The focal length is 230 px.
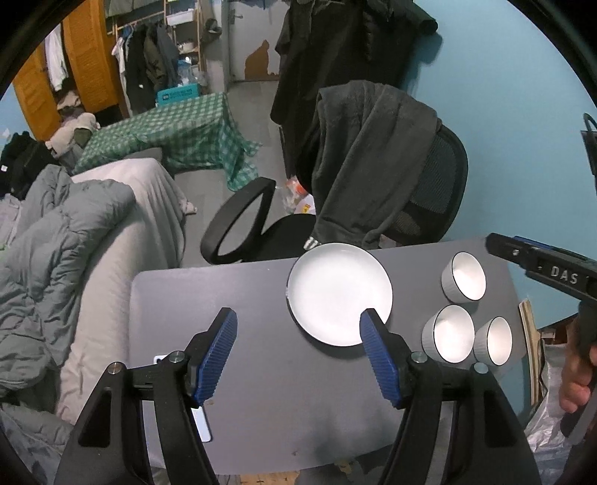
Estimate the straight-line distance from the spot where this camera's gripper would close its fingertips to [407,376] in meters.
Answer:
0.077

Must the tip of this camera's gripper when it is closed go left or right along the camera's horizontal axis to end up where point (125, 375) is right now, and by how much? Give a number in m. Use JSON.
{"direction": "left", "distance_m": 0.064}

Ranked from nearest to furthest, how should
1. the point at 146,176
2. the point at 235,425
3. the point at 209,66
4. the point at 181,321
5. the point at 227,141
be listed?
1. the point at 235,425
2. the point at 181,321
3. the point at 146,176
4. the point at 227,141
5. the point at 209,66

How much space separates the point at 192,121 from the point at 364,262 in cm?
126.9

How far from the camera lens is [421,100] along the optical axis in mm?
675

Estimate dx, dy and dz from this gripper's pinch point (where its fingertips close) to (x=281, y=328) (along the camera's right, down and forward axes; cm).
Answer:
(-2.5, 8.6, 21.4)

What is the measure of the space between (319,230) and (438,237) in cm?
33.3

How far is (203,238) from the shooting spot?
0.474 metres

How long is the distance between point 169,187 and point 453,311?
1.192 m

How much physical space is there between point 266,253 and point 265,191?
0.171 meters

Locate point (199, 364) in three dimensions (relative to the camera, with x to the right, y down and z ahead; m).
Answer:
(-0.035, 0.040, 0.068)

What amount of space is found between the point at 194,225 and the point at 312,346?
1.054 meters

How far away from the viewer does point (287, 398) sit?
0.294 m

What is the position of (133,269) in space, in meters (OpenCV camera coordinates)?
(-0.562, 0.062, 0.640)

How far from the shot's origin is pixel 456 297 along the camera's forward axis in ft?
1.205

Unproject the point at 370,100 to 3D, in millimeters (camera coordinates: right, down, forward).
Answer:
(158, -324, 401)

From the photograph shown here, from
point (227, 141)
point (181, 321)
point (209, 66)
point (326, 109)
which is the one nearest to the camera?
point (181, 321)

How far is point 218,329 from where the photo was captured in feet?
0.294

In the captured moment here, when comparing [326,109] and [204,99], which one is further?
[204,99]

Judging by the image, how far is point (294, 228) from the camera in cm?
67.8

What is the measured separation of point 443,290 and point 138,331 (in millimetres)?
585

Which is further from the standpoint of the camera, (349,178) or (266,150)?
(266,150)

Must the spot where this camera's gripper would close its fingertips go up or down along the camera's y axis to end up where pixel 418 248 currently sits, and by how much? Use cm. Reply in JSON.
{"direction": "up", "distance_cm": 4.0}

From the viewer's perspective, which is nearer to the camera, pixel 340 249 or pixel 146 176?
pixel 340 249

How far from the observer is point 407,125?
0.403m

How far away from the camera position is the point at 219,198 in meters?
1.260

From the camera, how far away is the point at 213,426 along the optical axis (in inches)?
10.08
